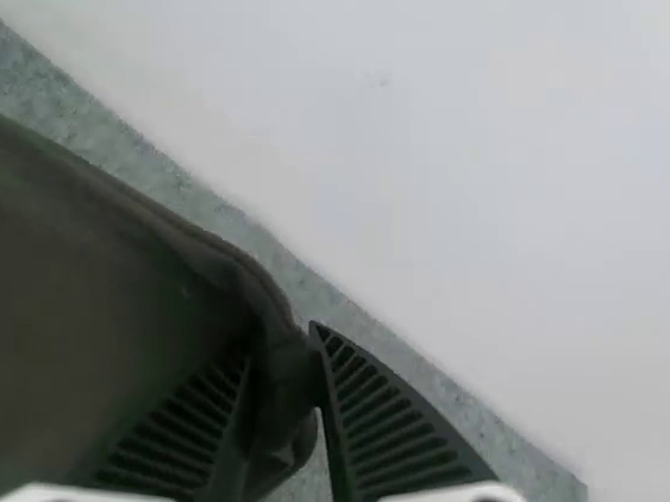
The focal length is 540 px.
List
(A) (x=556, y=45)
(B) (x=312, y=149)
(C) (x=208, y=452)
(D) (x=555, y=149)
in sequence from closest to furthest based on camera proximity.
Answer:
1. (C) (x=208, y=452)
2. (A) (x=556, y=45)
3. (D) (x=555, y=149)
4. (B) (x=312, y=149)

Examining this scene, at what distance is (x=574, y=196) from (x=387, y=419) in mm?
249

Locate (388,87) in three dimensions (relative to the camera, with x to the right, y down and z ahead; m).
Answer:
(0.028, -0.086, 0.282)

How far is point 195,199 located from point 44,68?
10.3cm

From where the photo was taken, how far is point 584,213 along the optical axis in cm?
30.8

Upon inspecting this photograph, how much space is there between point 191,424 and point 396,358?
323 mm

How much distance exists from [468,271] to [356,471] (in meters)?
0.294

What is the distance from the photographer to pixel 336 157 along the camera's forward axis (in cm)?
32.2

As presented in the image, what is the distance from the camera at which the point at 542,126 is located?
277 mm

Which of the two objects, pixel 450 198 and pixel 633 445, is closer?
pixel 450 198

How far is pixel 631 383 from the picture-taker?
1.334ft

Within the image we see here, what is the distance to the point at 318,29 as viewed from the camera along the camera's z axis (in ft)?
0.884

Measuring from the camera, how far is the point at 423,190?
1.066 ft

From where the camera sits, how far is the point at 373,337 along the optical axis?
39.4cm

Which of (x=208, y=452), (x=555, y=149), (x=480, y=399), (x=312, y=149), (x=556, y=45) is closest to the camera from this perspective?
(x=208, y=452)

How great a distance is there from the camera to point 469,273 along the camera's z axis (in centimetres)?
36.4

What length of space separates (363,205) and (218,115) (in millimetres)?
105

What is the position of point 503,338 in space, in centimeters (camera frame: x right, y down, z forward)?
(12.6, 6.5, 40.3)

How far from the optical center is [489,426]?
45.4 centimetres

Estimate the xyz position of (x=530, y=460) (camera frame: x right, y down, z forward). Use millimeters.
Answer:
(171, 184, 477)

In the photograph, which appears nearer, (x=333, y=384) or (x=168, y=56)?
(x=333, y=384)

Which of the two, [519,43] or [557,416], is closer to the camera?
[519,43]

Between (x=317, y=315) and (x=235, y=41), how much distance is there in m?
0.178
